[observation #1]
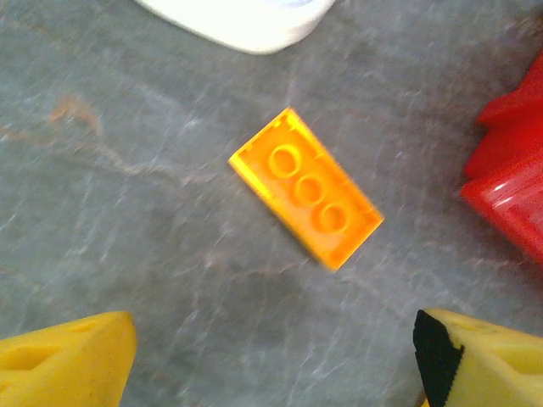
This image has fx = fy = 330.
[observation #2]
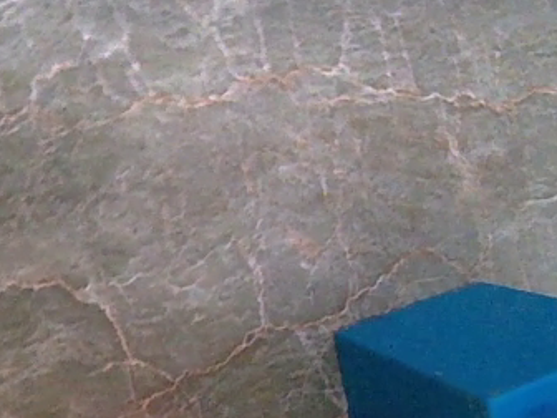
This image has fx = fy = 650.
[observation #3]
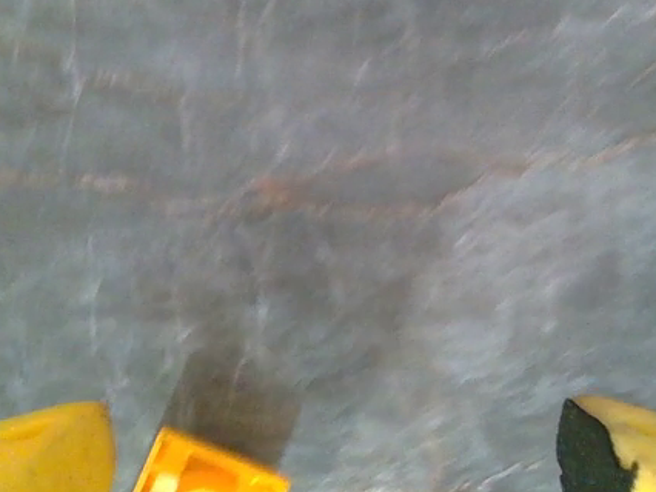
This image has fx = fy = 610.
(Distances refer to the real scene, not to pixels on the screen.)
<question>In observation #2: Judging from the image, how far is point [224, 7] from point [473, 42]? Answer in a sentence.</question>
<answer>A string stretched from point [224, 7] to point [473, 42] would measure 4.7 cm.</answer>
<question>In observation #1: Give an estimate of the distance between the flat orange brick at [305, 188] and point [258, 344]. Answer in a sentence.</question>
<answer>The flat orange brick at [305, 188] and point [258, 344] sit about 7.0 cm from each other.</answer>
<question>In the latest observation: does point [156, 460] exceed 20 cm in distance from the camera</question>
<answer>no</answer>
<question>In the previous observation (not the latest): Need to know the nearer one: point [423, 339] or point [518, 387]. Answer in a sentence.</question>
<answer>Comparing point [423, 339] with point [518, 387], the nearer to the camera is point [518, 387].</answer>
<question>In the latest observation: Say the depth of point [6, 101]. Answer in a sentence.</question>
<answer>The distance from the camera to point [6, 101] comes out to 15.4 cm.</answer>
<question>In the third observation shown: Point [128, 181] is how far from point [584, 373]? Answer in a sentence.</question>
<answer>The 3D distance between point [584, 373] and point [128, 181] comes to 13.3 cm.</answer>
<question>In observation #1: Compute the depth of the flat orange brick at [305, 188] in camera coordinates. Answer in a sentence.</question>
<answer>The distance between the lens and the flat orange brick at [305, 188] is 13.9 cm.</answer>
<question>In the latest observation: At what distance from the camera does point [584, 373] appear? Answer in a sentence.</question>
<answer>The estimated depth of point [584, 373] from the camera is 16.8 cm.</answer>
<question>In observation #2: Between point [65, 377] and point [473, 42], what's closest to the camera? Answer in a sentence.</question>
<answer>Point [65, 377] and point [473, 42] differ in depth, and the closer of them is point [65, 377].</answer>
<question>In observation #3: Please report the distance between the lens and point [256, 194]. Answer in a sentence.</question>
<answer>Along the camera's viewing axis, point [256, 194] is 16.0 cm out.</answer>
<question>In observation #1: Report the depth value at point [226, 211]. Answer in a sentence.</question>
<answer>The camera sees point [226, 211] at a depth of 14.3 cm.</answer>
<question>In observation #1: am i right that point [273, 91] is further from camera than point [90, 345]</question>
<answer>yes</answer>
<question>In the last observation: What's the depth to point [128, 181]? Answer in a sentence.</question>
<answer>As far as I can tell, point [128, 181] is 15.7 cm from the camera.</answer>
